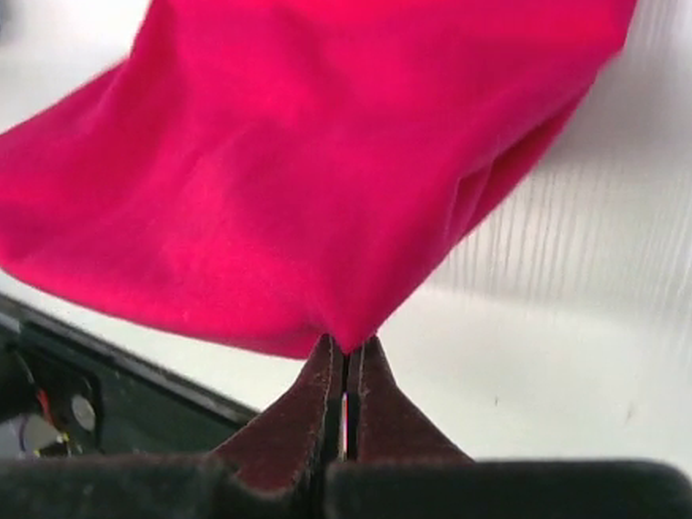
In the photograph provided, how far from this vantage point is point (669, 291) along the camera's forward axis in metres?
0.241

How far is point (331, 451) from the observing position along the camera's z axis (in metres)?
0.082

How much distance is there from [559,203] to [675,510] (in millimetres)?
240

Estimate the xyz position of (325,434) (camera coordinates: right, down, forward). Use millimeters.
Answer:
(-3, 24, 87)

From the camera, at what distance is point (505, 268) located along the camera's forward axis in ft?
0.914

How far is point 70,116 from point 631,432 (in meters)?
0.287

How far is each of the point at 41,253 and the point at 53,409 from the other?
0.380 m

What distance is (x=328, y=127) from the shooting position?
0.811 ft

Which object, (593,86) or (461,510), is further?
(593,86)

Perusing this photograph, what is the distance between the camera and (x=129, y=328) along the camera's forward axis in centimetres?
46.3

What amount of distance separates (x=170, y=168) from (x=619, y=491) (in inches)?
9.88

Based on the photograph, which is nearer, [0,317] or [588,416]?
[588,416]

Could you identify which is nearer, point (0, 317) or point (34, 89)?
point (34, 89)

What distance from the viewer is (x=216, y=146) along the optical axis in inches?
10.28

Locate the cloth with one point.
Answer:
(326, 135)

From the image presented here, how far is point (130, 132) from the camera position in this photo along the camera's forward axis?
10.99 inches

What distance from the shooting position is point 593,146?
0.243m

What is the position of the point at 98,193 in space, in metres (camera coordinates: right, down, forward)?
(-0.099, -0.026, 0.255)
